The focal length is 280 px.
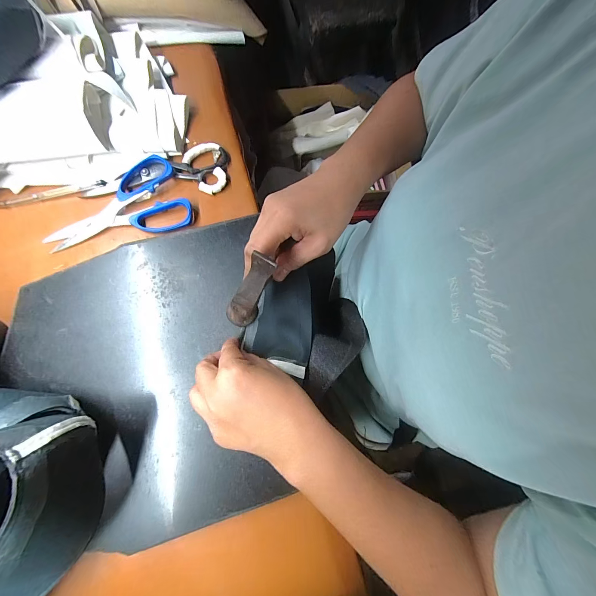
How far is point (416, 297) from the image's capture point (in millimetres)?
258

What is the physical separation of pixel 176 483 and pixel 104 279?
236 millimetres

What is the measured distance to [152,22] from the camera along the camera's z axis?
15.29 inches

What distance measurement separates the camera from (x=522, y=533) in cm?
21.3

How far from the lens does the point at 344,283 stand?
0.414m

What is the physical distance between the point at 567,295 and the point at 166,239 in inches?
14.70

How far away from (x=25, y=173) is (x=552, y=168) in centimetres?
53.2

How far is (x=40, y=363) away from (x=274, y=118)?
2.493ft

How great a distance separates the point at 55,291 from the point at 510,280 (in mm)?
437

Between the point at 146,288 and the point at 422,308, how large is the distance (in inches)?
11.73

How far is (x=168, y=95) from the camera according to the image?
1.216ft

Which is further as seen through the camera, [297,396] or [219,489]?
[219,489]

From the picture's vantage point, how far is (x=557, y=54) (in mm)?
167

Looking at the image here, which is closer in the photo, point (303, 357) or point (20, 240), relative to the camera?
point (303, 357)

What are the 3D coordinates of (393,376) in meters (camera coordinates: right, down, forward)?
(0.097, 0.078, 0.288)

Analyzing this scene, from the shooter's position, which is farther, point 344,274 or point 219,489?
point 344,274

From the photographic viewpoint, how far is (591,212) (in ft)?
0.518

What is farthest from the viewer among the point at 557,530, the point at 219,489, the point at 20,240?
the point at 20,240

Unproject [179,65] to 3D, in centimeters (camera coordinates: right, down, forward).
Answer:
(-17.9, -35.1, 40.5)

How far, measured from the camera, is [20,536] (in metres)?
0.187

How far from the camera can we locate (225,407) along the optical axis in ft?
0.752

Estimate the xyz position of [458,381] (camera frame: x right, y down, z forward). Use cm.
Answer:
(12.5, 6.5, 22.4)

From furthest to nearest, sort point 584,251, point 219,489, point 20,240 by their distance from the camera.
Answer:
point 20,240 → point 219,489 → point 584,251
